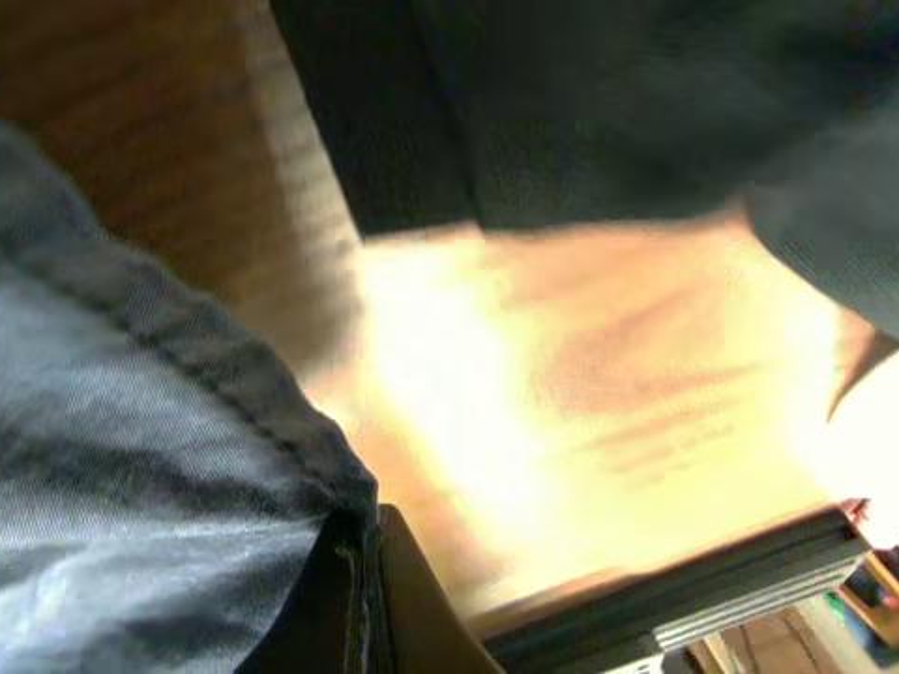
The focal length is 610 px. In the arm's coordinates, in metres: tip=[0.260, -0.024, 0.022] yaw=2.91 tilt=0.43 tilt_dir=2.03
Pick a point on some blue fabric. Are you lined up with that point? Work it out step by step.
Blue fabric: at (62, 470)
Going straight down, the gripper lands at: (322, 436)
Gap right in the picture ≈ -0.047 m
Gap up in the picture ≈ -0.004 m
Picture right, in the arm's axes = (cos(yaw), sin(yaw)) = (cos(2.91), sin(2.91)) = (-0.973, 0.230)
Picture up, in the arm's axes = (-sin(yaw), cos(yaw)) = (-0.230, -0.973)
Move = gap right × picture right + gap up × picture up = -0.047 × (-0.973, 0.230) + (-0.004) × (-0.230, -0.973) = (0.047, -0.007) m
Goal = tip + move = (0.260, -0.024) + (0.047, -0.007) = (0.307, -0.031) m
Distance to move = √(0.047² + (-0.007)²) = 0.048 m
Lined up (within 0.02 m)? 0.048 ≥ 0.02, so no
